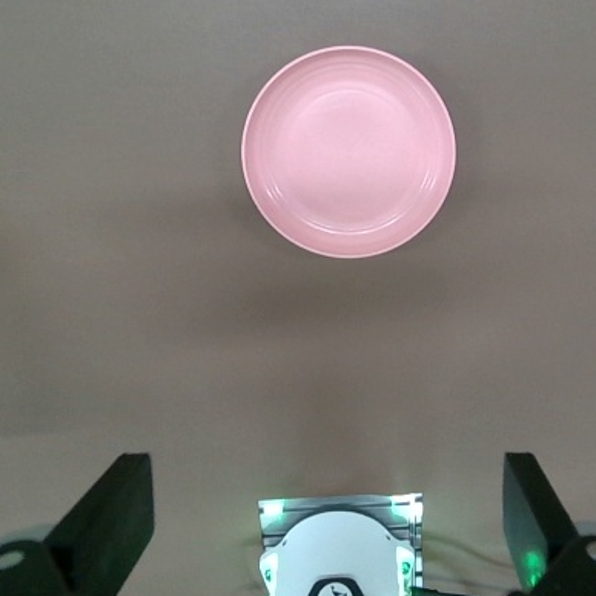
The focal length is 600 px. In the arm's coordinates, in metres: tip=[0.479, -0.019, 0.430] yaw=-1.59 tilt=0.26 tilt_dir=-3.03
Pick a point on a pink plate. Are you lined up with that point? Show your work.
Pink plate: at (347, 134)
Going straight down, the gripper lands at: (338, 152)
Offset right in the picture ≈ 0.009 m
Offset up in the picture ≈ 0.017 m
Picture right, in the arm's axes = (cos(yaw), sin(yaw)) = (cos(-1.59), sin(-1.59)) = (-0.019, -1.000)
Picture up, in the arm's axes = (-sin(yaw), cos(yaw)) = (1.000, -0.019)
Move = offset right × picture right + offset up × picture up = 0.009 × (-0.019, -1.000) + 0.017 × (1.000, -0.019) = (0.017, -0.009) m
Target = tip + move = (0.479, -0.019) + (0.017, -0.009) = (0.496, -0.028) m
Distance to move = √(0.017² + (-0.009)²) = 0.019 m
Lined up (within 0.02 m)? 0.019 < 0.02, so yes
